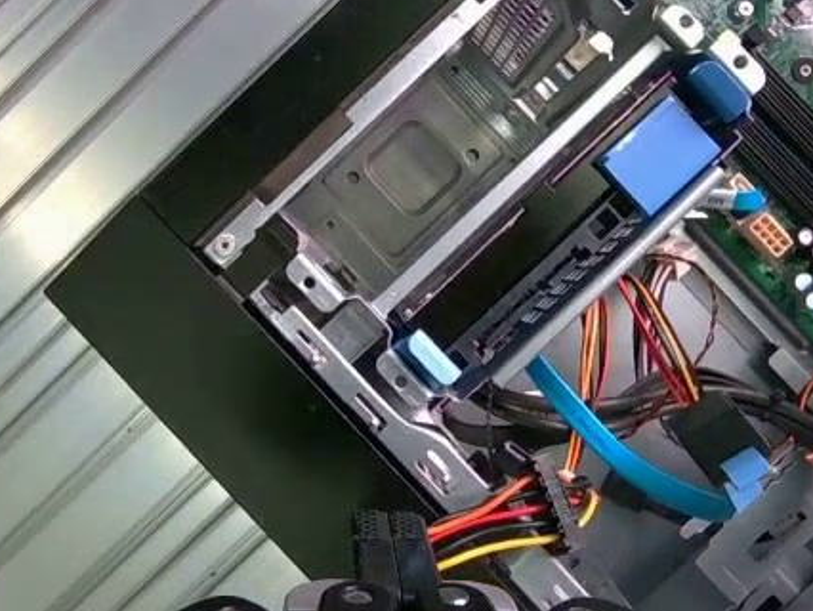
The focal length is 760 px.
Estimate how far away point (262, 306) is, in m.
0.196
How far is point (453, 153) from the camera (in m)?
0.359
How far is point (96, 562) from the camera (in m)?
0.371
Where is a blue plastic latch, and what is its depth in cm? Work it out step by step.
Pixel: (420, 350)
Edge pixels: (406, 338), (451, 382)
Apparent span = sqrt((451 - 406)^2 + (382 - 338)^2) = 63 px
Actual span ≈ 1.7 cm
Depth = focal length * actual span / apparent span = 760 * 1.7 / 63 = 20.5 cm
